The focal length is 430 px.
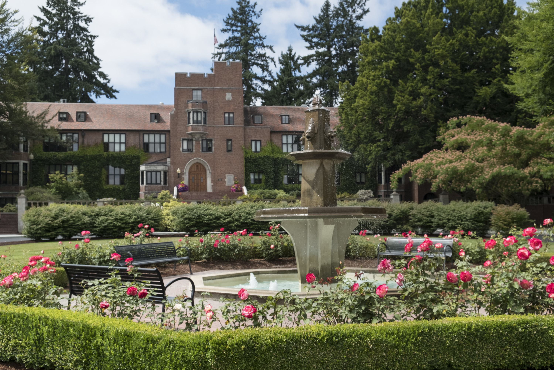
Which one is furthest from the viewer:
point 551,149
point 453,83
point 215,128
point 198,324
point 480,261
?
point 215,128

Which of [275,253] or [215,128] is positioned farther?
[215,128]

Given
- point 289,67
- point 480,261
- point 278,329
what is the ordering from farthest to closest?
point 289,67
point 480,261
point 278,329

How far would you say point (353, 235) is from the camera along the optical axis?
1359cm

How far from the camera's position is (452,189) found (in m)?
26.2

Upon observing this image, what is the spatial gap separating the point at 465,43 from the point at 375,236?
22.8 m

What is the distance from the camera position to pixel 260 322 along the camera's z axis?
4.81 meters

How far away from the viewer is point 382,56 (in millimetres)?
32531

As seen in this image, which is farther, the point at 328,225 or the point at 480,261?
the point at 480,261

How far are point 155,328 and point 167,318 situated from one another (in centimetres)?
39

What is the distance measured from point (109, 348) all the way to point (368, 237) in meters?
11.2

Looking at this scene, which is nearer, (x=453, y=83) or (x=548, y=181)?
(x=548, y=181)

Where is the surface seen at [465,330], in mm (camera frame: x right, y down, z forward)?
(2046, 1574, 4688)

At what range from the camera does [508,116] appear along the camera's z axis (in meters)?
30.5

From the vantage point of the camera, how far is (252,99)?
2122 inches

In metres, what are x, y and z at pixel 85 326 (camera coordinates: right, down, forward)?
(-2.07, 1.51, 4.64)

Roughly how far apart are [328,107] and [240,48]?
14997mm

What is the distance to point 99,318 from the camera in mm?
4840

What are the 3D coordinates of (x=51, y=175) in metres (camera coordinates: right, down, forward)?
(-20.03, -0.83, 38.31)

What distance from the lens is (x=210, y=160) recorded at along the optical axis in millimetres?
42156

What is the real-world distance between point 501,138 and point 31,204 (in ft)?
96.2

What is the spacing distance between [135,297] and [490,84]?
30892 millimetres

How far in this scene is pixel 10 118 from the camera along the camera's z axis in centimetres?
3341
